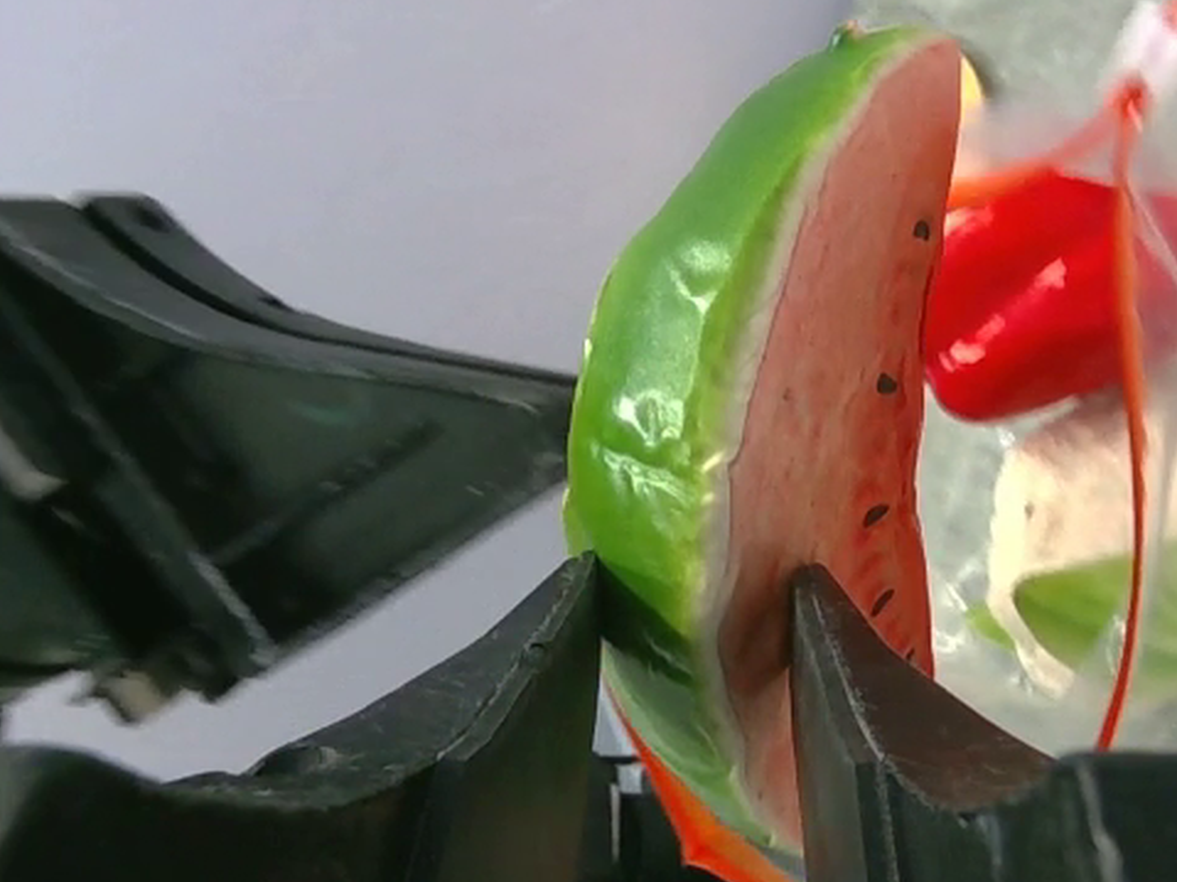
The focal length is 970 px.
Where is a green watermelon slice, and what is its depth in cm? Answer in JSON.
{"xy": [750, 379], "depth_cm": 12.3}
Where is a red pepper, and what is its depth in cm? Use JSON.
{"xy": [1018, 323], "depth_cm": 27.4}
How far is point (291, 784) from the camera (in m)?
0.07
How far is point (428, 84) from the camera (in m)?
0.59
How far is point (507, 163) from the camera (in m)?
0.62
